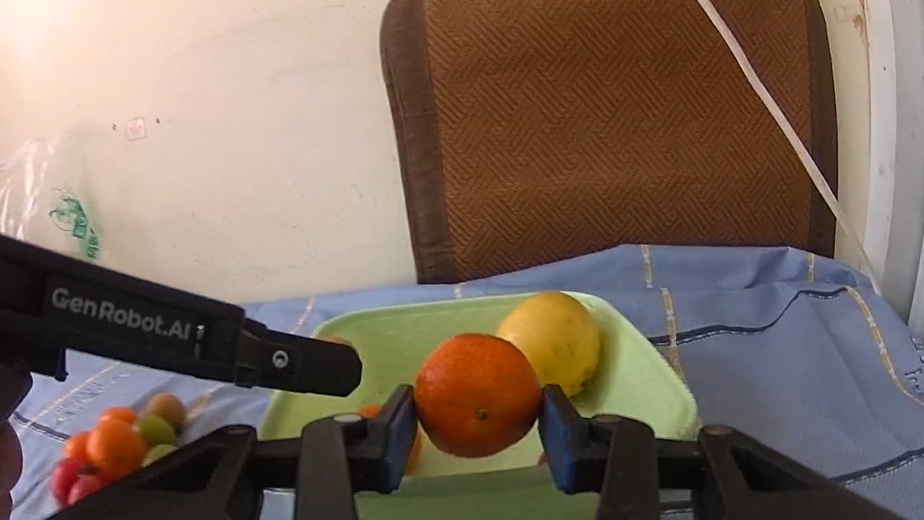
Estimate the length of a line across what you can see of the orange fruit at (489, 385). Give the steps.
Actual span ~ 3.3 cm
Opposite edges: (422, 425), (528, 363)
Span in the image = sqrt((528 - 422)**2 + (425 - 363)**2) = 123 px
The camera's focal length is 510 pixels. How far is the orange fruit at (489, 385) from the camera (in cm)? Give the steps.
Depth = focal length * actual span / span in the image = 510 * 3.3 / 123 = 13.7 cm
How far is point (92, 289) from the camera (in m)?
0.082
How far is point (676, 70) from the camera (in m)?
0.350
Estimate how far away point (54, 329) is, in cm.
7.6
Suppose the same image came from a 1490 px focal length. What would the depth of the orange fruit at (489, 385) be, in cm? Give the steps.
Depth = focal length * actual span / span in the image = 1490 * 3.3 / 123 = 40.0 cm
